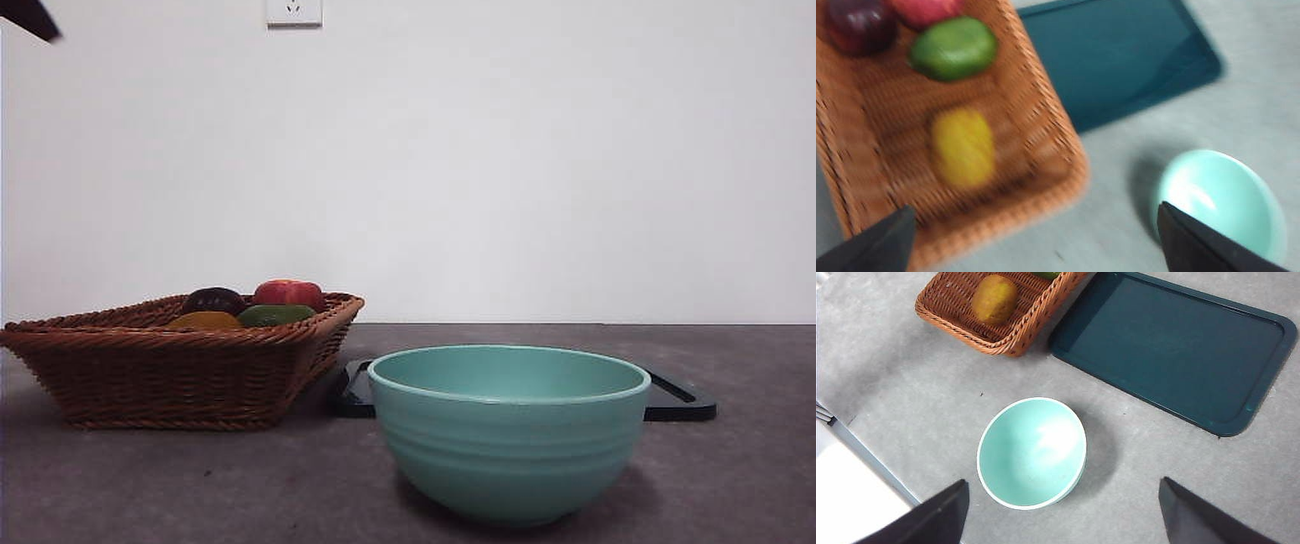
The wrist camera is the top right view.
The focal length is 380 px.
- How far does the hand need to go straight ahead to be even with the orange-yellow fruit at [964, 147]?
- 182 mm
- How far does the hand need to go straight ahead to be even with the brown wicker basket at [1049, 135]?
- 219 mm
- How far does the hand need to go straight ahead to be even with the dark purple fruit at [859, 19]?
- 233 mm
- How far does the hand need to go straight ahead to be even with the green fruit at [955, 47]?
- 240 mm
